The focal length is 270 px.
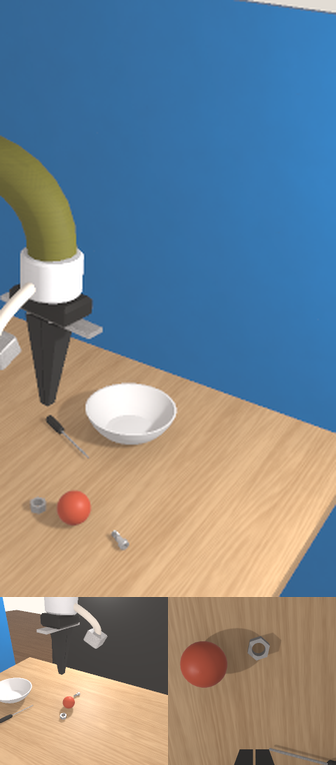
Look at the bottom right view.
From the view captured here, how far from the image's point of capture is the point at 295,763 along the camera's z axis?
0.321 meters

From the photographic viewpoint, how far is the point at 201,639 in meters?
0.266

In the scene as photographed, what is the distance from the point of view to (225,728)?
0.303 meters

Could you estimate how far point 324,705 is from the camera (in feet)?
0.963

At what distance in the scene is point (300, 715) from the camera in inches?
11.73

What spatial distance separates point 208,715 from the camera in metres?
0.297

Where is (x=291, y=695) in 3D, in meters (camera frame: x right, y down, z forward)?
(0.042, 0.015, 0.289)

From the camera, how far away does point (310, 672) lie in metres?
0.280

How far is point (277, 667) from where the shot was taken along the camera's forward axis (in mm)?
277

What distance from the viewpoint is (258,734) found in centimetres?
30.7
